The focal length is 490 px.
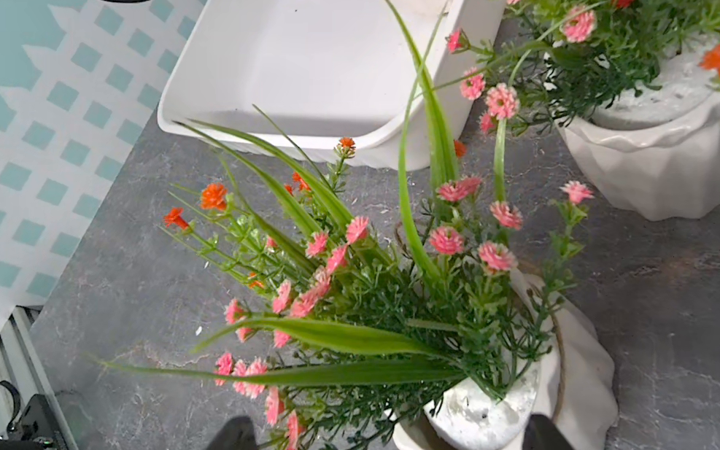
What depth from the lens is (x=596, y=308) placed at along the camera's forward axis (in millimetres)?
252

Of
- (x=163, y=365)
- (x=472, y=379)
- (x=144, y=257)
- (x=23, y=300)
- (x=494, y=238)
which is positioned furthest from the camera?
(x=23, y=300)

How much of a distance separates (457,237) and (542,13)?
7.3cm

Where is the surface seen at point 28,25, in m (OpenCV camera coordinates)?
(-0.438, -0.250, 0.660)

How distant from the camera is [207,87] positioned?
0.530 m

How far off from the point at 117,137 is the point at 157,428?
1.570ft

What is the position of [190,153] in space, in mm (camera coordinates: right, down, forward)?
(-201, -83, 595)

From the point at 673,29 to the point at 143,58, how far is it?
0.768 metres

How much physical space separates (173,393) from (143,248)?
192mm

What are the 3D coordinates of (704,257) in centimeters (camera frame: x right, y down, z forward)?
(16.7, 1.4, 22.8)

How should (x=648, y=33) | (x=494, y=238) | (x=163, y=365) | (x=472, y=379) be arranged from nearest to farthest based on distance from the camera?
(x=494, y=238), (x=648, y=33), (x=472, y=379), (x=163, y=365)

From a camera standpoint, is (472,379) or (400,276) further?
(472,379)

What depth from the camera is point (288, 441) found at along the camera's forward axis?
0.171 m

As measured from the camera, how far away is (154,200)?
606 millimetres

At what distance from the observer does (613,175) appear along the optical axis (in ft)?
0.722

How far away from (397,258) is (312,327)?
38 mm

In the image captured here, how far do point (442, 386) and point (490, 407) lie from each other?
31mm

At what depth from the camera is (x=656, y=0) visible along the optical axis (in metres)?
0.152

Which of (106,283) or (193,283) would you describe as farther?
(106,283)

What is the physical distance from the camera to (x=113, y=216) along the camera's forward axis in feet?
2.176

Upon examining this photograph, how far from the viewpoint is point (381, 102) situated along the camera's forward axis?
406mm

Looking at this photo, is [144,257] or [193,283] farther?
[144,257]

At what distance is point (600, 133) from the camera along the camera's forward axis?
0.661ft
